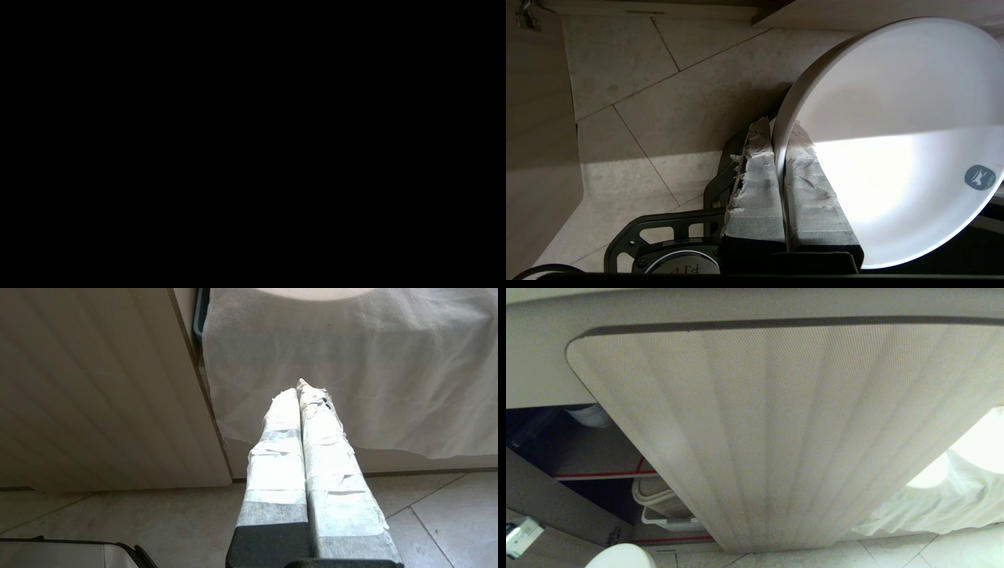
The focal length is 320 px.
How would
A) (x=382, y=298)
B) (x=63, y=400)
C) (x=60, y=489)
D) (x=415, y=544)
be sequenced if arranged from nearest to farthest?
(x=382, y=298) → (x=63, y=400) → (x=415, y=544) → (x=60, y=489)

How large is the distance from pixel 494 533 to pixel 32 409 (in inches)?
33.68

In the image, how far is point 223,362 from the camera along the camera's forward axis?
370 mm

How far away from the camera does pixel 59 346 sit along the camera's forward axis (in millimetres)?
334

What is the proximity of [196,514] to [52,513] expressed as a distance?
1.062 feet

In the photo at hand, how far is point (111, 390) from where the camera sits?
0.40 m

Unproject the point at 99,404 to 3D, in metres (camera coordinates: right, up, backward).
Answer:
(-0.192, 0.031, -0.426)

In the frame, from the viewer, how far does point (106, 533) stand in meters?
0.72

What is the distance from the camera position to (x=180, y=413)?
1.458 feet

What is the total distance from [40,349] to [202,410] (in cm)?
18.9

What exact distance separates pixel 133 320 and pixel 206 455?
298 mm

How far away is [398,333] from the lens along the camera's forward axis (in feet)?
1.08

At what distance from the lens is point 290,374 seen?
14.94 inches

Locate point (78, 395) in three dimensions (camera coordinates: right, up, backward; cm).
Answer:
(-21.0, 4.0, -41.0)

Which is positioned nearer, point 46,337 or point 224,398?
point 46,337

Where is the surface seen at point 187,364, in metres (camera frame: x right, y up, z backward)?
(-0.068, 0.070, -0.358)

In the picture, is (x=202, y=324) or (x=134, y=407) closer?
(x=202, y=324)

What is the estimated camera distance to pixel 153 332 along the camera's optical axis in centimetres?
31.7

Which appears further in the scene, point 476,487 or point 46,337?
point 476,487

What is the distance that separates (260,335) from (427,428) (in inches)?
12.33

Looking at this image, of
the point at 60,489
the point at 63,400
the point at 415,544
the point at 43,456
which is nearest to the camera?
the point at 63,400

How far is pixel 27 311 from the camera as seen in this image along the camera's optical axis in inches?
11.52

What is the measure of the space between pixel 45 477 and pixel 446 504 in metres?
0.83
